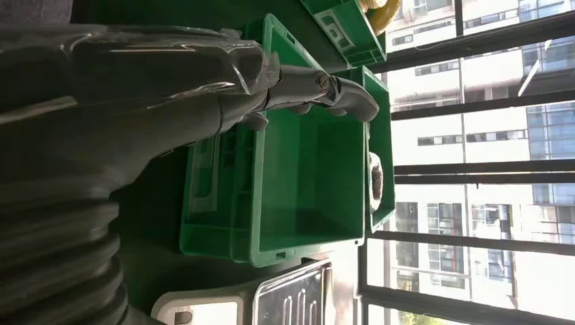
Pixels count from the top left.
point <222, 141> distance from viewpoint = 365 mm
